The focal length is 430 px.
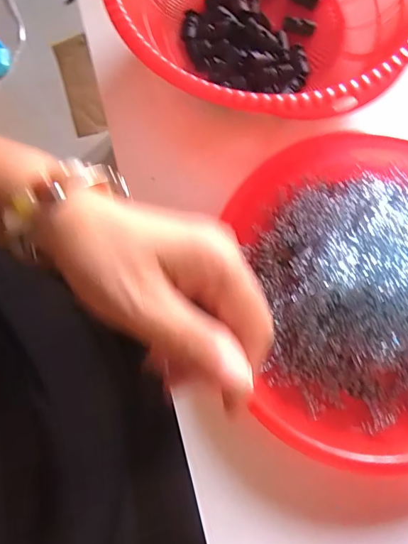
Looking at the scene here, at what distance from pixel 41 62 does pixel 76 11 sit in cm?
14.8

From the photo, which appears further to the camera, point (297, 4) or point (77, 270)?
point (297, 4)

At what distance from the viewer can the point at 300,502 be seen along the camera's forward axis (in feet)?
1.005

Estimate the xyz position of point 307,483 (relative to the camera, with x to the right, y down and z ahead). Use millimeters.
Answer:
(72, 140, 306)

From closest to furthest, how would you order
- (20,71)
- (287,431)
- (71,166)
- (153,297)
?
(153,297)
(71,166)
(287,431)
(20,71)

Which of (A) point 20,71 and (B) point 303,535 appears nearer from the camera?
(B) point 303,535

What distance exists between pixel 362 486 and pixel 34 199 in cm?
27.5

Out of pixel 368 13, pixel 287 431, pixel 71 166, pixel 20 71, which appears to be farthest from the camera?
pixel 20 71

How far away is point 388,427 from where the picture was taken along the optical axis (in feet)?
0.965

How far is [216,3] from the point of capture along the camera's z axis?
330 millimetres

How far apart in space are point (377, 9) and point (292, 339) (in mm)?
274

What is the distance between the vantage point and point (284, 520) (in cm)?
30.6

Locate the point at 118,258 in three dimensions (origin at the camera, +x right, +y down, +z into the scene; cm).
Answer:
(-3.4, -0.7, 18.1)

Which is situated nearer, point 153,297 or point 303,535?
point 153,297

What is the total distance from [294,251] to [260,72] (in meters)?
0.145

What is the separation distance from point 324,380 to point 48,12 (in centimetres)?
102.5

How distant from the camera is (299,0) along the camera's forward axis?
1.092ft

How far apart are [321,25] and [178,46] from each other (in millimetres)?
125

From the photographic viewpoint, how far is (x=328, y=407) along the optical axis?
0.986 feet

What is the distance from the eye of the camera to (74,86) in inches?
24.31

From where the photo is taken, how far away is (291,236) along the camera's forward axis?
299 millimetres

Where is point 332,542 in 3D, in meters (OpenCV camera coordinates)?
(0.087, 0.175, 0.302)

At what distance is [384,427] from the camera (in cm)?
28.8
